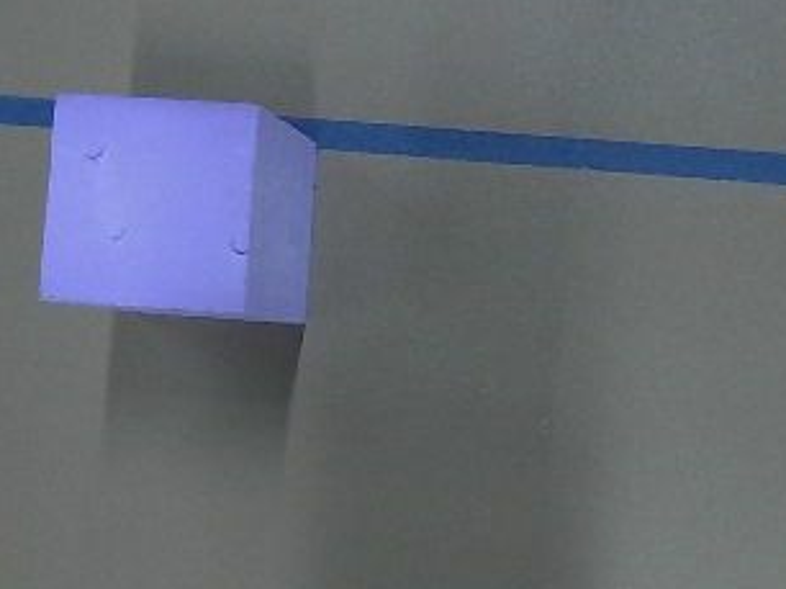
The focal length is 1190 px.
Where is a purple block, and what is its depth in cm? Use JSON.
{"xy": [181, 204], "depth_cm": 33.9}
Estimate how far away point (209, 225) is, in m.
0.338
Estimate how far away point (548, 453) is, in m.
0.386
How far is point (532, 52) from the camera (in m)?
0.392
